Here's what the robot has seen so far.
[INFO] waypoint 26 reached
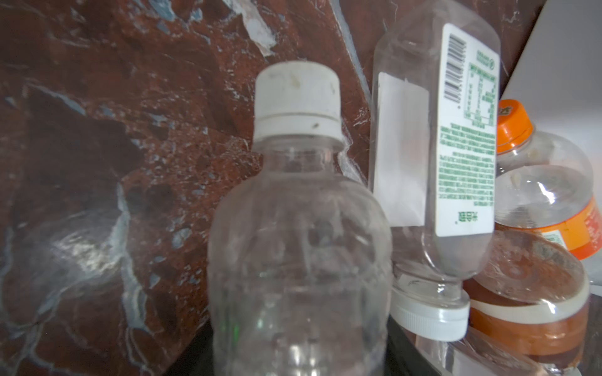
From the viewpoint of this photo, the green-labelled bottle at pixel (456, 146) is 10.4 cm away.
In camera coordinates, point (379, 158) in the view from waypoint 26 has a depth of 11.9 cm.
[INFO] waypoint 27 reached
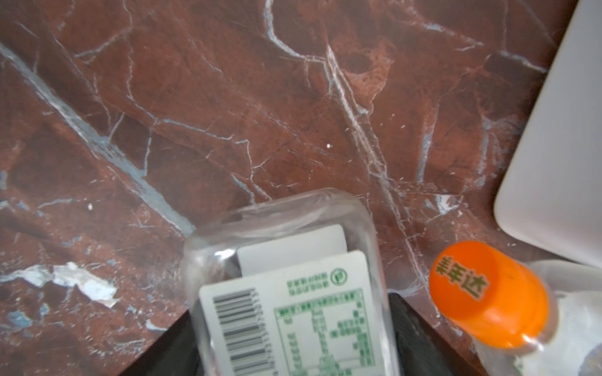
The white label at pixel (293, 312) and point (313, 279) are 1.2 cm apart.
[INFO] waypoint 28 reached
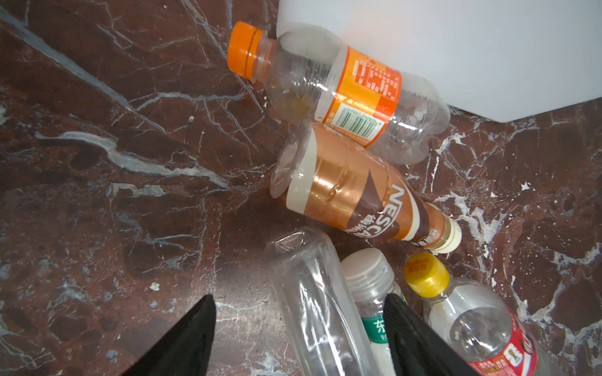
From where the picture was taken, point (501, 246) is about 23.0 cm away.
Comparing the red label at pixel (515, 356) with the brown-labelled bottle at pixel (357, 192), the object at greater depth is the red label.
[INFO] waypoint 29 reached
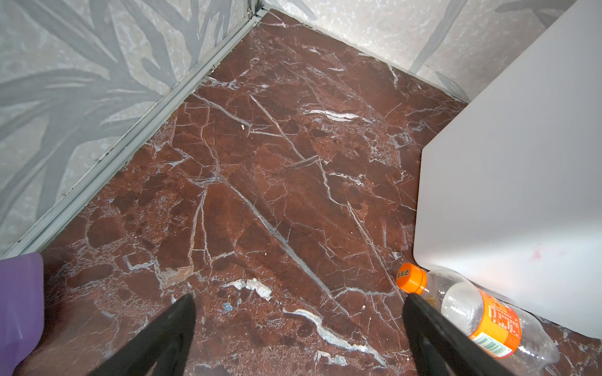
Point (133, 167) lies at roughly 27.2 cm from the camera.
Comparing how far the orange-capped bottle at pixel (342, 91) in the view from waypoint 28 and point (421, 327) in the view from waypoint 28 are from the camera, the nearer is point (421, 327) in the view from waypoint 28.
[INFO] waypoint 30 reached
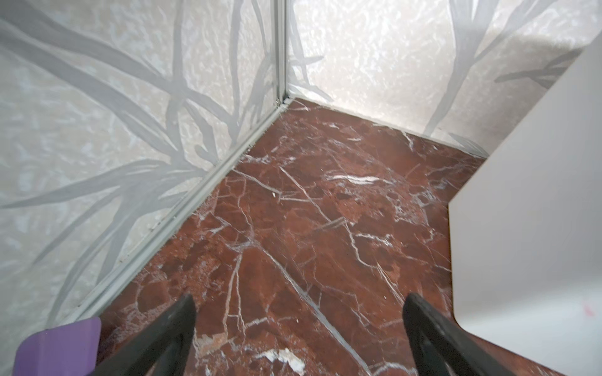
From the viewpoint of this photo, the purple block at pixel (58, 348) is 21.0 cm away.
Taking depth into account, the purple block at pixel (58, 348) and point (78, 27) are 29.8 cm apart.
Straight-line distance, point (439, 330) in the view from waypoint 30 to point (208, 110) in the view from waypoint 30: 42.9 cm.
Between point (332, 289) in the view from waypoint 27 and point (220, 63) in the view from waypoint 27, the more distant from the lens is point (220, 63) in the view from waypoint 27.
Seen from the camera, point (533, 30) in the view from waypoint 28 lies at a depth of 12.3 cm.
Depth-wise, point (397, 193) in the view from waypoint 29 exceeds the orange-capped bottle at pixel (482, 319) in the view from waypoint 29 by 11.1 cm.
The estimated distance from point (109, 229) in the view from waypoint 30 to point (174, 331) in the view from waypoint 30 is 31.5 cm.
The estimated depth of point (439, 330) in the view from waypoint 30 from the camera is 7.2 cm.
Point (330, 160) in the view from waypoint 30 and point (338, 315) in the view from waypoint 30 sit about 25.5 cm from each other.
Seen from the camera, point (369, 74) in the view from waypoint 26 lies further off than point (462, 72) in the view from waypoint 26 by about 2.9 cm.
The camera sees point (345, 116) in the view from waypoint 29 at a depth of 36.9 cm.
